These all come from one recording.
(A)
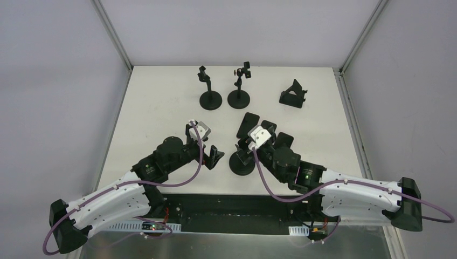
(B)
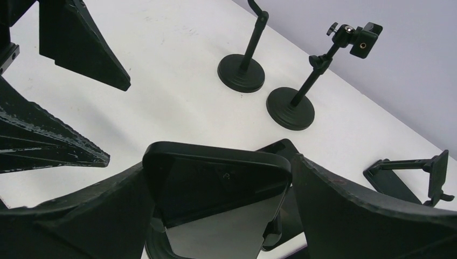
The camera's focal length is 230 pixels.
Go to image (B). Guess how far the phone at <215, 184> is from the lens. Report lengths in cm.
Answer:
12
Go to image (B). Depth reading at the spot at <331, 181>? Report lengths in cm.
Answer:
10
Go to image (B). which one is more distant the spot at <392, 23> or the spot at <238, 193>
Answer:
spot at <392, 23>
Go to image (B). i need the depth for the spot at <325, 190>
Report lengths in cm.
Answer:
10
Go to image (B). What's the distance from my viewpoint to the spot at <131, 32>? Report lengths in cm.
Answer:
53
